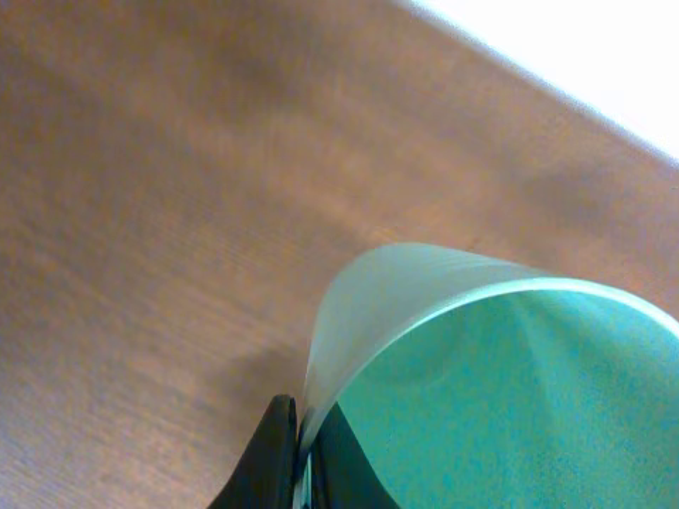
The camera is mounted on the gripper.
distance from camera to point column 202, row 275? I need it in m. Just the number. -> 0.262
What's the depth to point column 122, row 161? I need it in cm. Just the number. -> 25.7
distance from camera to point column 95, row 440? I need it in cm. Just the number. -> 24.7
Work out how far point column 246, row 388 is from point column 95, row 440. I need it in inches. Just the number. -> 3.5
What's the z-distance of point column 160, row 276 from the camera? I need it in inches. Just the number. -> 10.1
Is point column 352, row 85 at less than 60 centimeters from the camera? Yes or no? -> Yes.
